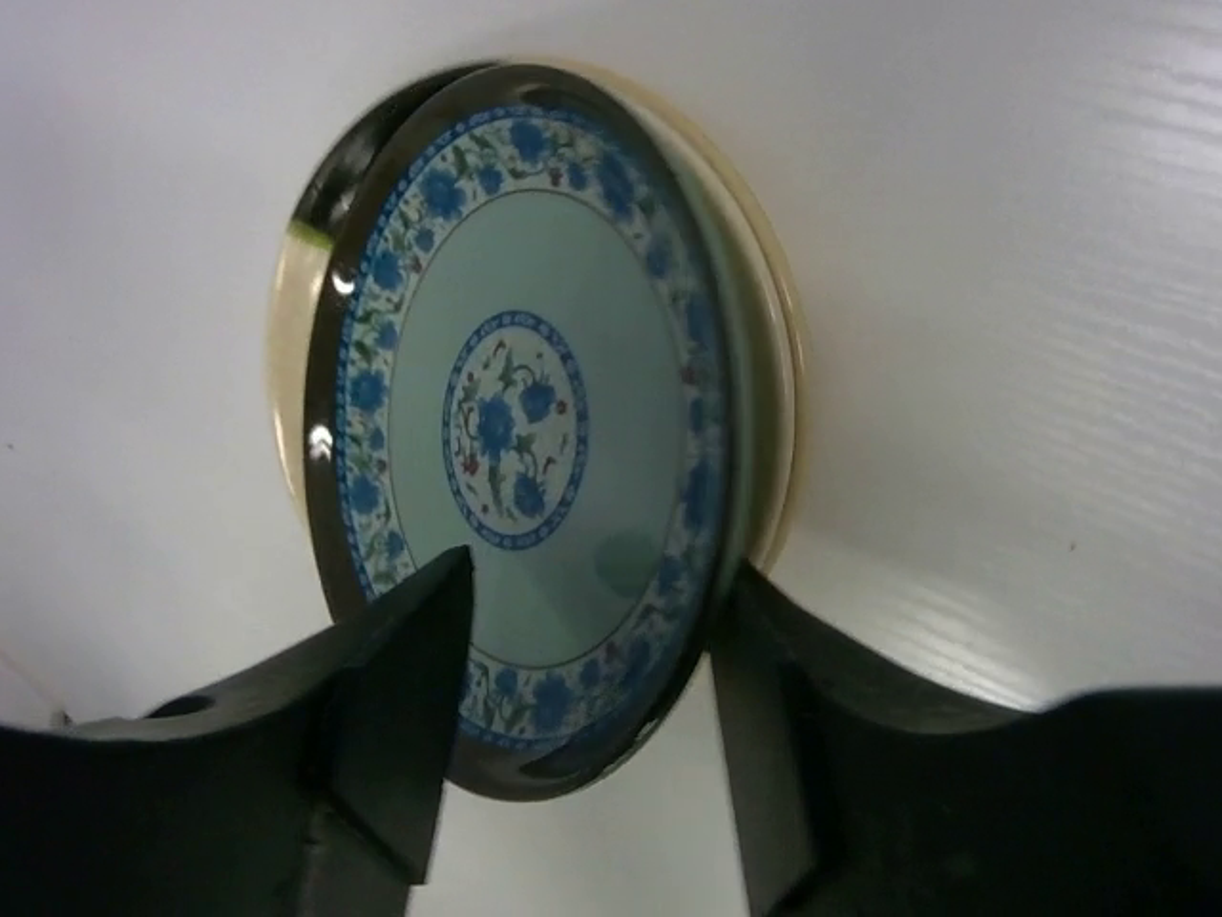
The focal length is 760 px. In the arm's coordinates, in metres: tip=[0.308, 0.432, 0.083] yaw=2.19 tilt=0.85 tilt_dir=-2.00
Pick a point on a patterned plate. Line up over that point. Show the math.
Patterned plate: pixel (520, 377)
Going straight down, the gripper lands at: (593, 558)
Offset right in the image: about -0.021 m
Offset up in the image: about 0.036 m
Image right, in the arm's axes = (cos(yaw), sin(yaw)) = (cos(2.19), sin(2.19)) = (-0.580, 0.814)
Image up, in the arm's axes = (-sin(yaw), cos(yaw)) = (-0.814, -0.580)
Move = offset right * image right + offset up * image up = -0.021 * (-0.580, 0.814) + 0.036 * (-0.814, -0.580) = (-0.017, -0.038) m
Target = tip + move = (0.308, 0.432) + (-0.017, -0.038) = (0.291, 0.394) m
Length of the move = sqrt((-0.017)^2 + (-0.038)^2) = 0.042 m
Already lined up (within 0.02 m)? 0.042 >= 0.02, so no
